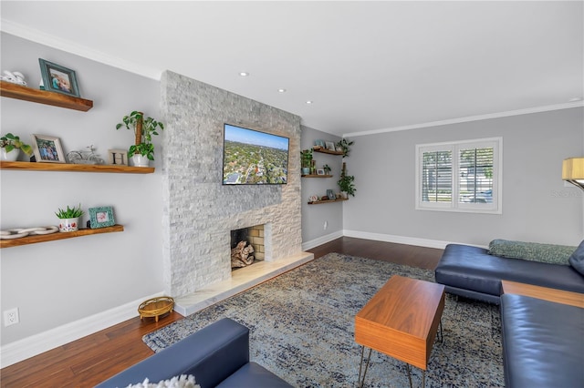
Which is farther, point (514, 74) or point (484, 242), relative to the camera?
point (484, 242)

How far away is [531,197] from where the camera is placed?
4.14 metres

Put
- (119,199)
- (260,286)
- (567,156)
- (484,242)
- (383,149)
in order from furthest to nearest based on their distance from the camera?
1. (383,149)
2. (484,242)
3. (567,156)
4. (260,286)
5. (119,199)

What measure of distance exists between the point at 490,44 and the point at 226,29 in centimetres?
222

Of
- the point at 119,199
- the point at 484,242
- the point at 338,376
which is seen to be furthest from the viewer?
the point at 484,242

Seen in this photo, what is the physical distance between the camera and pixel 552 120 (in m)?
3.97

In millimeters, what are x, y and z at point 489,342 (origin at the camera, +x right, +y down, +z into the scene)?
(1613, 1218, 2078)

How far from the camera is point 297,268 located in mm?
3951

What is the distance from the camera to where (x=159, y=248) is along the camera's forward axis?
2.77 m

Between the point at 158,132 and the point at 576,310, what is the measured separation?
370 centimetres

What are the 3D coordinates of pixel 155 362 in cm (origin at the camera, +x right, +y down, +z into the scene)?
(-57, 71, 107)

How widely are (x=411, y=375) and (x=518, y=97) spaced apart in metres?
3.97

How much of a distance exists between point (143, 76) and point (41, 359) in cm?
261

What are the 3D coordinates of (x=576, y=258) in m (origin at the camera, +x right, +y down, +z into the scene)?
(2.74, 0.62, 2.45)

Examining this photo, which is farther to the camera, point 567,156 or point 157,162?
point 567,156

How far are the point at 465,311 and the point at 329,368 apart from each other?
1662 millimetres

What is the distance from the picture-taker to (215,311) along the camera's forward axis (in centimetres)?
263

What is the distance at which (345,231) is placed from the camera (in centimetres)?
621

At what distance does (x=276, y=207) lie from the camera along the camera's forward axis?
13.3 ft

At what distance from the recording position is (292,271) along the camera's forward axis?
3.79 meters

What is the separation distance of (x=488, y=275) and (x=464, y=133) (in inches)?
123

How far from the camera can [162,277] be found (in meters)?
2.80

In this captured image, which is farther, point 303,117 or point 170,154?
point 303,117
